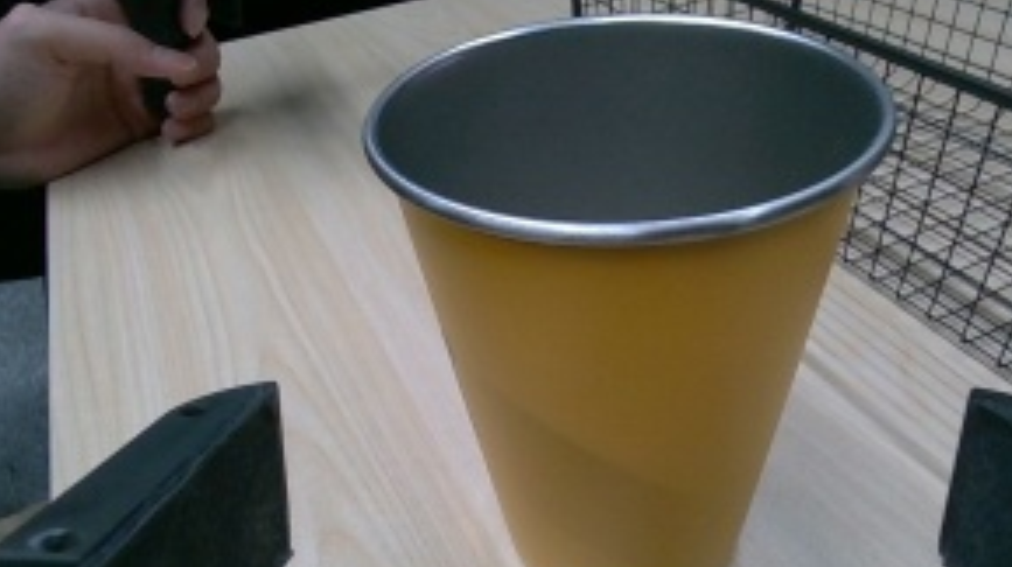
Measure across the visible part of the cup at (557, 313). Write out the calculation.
Actual size: about 10.1 cm
Edges: (494, 480), (670, 19)
Apparent size = sqrt((670 - 494)^2 + (480 - 19)^2) = 493 px
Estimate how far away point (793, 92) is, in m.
0.144
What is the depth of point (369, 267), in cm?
29.6
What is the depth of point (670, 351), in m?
0.113
